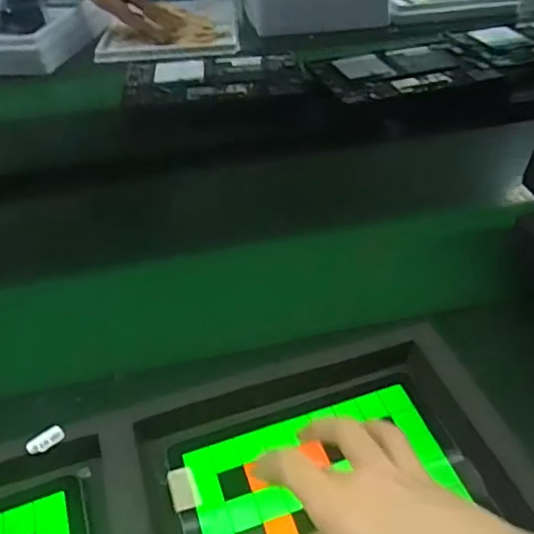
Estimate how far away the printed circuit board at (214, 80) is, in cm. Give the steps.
Opposite edges: (123, 86), (304, 72)
Real size ≈ 26.7 cm
Size in the image = √((304 - 123)² + (86 - 72)²) = 182 px
Focal length ≈ 560 px
Distance from the camera = focal length · real size / size in the image = 560 · 26.7 / 182 = 82.2 cm
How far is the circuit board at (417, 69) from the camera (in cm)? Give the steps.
Opposite edges: (308, 65), (501, 76)
Real size ≈ 28.4 cm
Size in the image = √((501 - 308)² + (76 - 65)²) = 193 px
Distance from the camera = focal length · real size / size in the image = 560 · 28.4 / 193 = 82.4 cm
